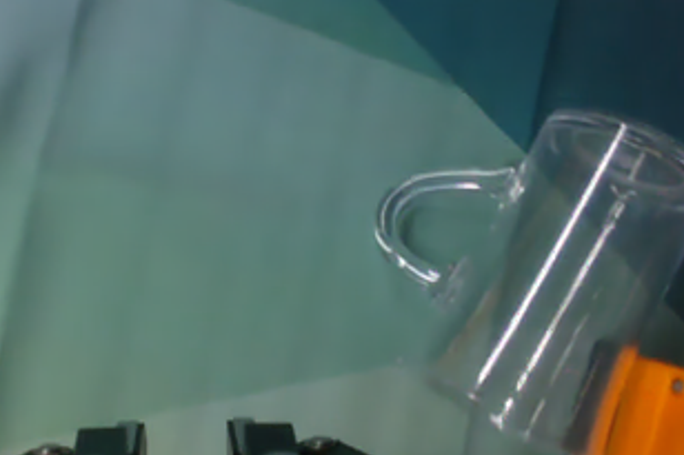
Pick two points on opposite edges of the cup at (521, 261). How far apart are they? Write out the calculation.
Physical span ~ 13.8 cm
Opposite edges: (462, 399), (587, 112)
Span in the image = sqrt((587 - 462)**2 + (399 - 112)**2) = 313 px
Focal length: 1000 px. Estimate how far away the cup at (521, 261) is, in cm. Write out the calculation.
Depth = focal length * physical span / span in the image = 1000 * 13.8 / 313 = 44.1 cm
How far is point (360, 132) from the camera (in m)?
0.46
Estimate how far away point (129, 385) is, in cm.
44.8
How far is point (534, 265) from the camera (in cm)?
44.1
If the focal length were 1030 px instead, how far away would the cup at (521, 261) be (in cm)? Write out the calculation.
Depth = focal length * physical span / span in the image = 1030 * 13.8 / 313 = 45.4 cm
